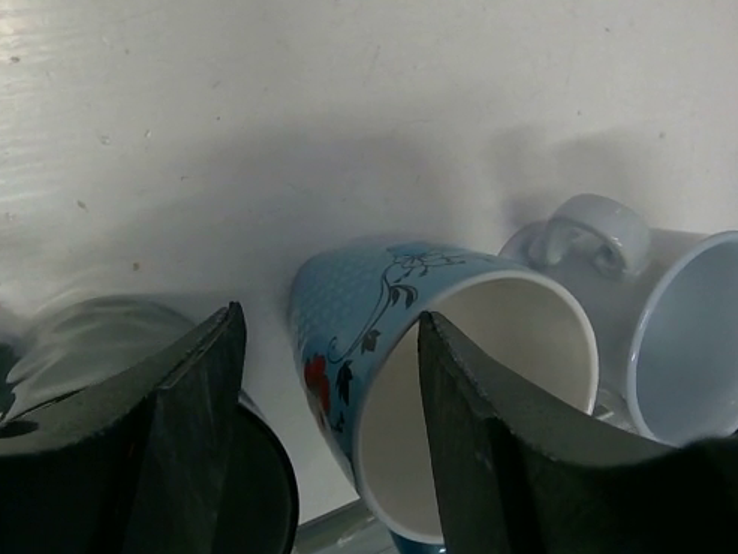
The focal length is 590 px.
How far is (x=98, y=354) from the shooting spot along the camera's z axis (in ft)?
0.550

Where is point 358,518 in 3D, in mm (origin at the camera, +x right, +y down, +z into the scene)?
(-5, 117, 288)

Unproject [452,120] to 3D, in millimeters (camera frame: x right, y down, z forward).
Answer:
(37, -69, 256)

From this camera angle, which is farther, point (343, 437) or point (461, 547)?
point (343, 437)

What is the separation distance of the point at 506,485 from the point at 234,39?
19.3 cm

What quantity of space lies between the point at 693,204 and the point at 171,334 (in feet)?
0.961

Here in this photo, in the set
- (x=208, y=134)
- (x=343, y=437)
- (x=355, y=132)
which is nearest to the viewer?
(x=343, y=437)

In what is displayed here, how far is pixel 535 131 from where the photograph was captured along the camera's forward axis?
0.906ft

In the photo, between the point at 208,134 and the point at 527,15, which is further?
the point at 527,15

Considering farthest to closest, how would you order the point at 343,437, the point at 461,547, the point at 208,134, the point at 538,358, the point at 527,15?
1. the point at 527,15
2. the point at 208,134
3. the point at 538,358
4. the point at 343,437
5. the point at 461,547

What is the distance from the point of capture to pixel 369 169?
0.245m

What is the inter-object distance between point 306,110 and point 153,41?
6.1 cm

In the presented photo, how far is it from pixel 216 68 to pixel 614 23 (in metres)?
0.195

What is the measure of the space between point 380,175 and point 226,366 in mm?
139

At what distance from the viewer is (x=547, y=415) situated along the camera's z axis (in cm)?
8.2

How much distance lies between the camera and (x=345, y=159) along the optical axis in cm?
23.9

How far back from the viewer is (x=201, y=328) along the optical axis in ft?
0.416

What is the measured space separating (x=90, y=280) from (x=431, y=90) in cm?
15.6

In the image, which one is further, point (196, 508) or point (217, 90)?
point (217, 90)

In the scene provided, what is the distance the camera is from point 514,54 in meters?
0.261

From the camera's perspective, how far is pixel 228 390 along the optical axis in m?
0.131

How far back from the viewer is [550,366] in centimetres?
18.9

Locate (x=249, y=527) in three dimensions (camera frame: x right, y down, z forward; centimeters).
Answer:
(-3.3, 7.0, 16.5)
